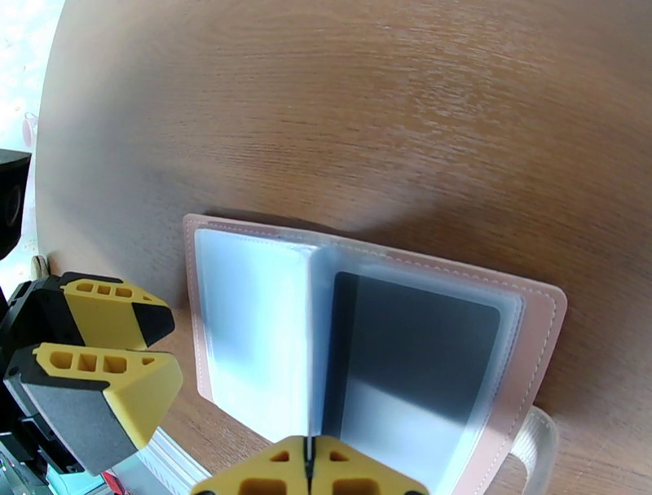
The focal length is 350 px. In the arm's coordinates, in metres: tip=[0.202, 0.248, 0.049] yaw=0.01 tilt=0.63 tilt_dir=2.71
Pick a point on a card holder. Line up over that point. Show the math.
Card holder: at (411, 357)
Where the gripper would land: (373, 392)
Offset right in the picture ≈ 0.012 m
Offset up in the picture ≈ 0.017 m
Picture right, in the arm's axes = (cos(yaw), sin(yaw)) = (cos(0.01), sin(0.01)) = (1.000, 0.010)
Picture up, in the arm's axes = (-sin(yaw), cos(yaw)) = (-0.010, 1.000)
Move = offset right × picture right + offset up × picture up = 0.012 × (1.000, 0.010) + 0.017 × (-0.010, 1.000) = (0.012, 0.017) m
New position = tip + move = (0.202, 0.248) + (0.012, 0.017) = (0.214, 0.265) m
Length of the move = √(0.012² + 0.017²) = 0.021 m
Lined up before the move (within 0.02 m)? 0.021 ≥ 0.02, so no
